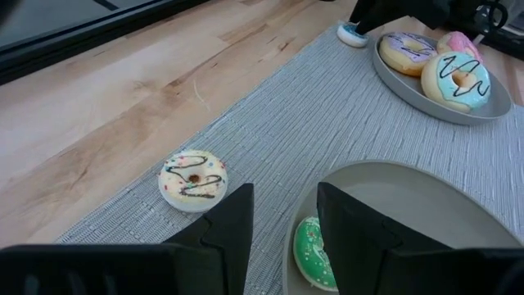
Relative to the gripper, the small white donut @ (193,175) is on the left.
Using the gripper's own axes, the move from the fingertips to the green donut @ (312,260) is 1.9 cm right, 6.3 cm down and 3.2 cm forward.
The left/right gap between the gripper fingers and the grey round plate @ (401,191) measures 11.1 cm right.
